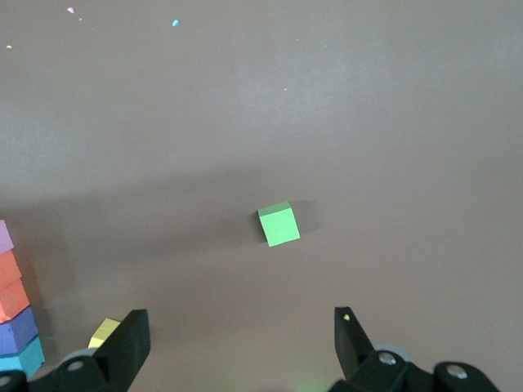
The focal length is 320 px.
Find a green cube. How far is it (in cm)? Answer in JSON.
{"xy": [276, 218], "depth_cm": 56.6}
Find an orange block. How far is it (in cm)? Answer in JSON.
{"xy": [13, 297], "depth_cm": 60.3}
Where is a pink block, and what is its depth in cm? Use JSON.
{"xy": [6, 244], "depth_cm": 60.3}
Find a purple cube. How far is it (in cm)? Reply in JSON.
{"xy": [17, 331], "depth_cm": 60.1}
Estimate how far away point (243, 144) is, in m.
0.592
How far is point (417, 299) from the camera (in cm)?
67.2
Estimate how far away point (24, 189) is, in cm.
59.4
